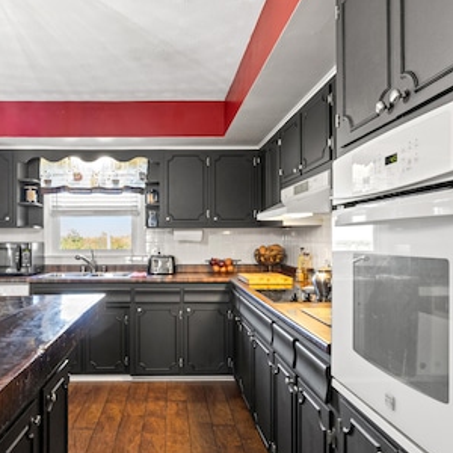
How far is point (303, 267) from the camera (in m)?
3.79
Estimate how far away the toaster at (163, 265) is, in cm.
451.6
